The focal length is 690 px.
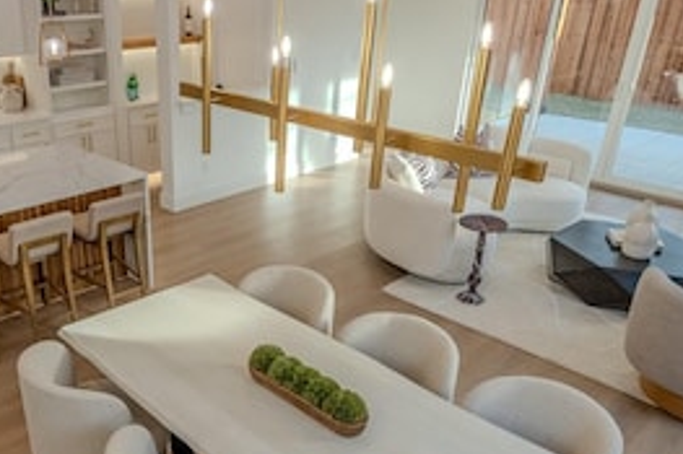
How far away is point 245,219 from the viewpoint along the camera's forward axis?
663cm

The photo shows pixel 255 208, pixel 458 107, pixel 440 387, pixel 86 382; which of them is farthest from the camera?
pixel 458 107

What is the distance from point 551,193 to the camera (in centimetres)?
636

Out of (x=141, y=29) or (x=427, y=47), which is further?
(x=427, y=47)

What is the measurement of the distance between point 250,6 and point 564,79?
3685 millimetres

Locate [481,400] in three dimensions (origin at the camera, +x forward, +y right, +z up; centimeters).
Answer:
(283, 53, -71)

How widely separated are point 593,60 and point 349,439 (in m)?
6.67

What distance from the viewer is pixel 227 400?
265cm

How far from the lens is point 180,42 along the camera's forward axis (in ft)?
21.9

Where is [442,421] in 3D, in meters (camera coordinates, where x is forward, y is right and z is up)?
(2.64, 0.36, -0.74)

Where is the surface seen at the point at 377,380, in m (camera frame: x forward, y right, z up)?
(2.86, 0.13, -0.64)

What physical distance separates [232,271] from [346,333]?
2.48 meters

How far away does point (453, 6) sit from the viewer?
28.2ft

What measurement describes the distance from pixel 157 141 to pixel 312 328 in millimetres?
4555

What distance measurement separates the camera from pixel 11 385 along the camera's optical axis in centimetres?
386

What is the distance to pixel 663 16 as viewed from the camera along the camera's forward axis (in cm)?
752

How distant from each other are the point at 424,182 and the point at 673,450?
3080mm

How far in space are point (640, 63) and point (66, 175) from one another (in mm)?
5817

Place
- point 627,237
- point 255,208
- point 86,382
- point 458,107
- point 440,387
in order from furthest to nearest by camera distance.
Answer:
point 458,107 → point 255,208 → point 627,237 → point 86,382 → point 440,387

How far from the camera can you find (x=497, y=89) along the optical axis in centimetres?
917

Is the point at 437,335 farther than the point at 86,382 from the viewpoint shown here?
No

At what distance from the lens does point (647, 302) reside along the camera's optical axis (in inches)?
164
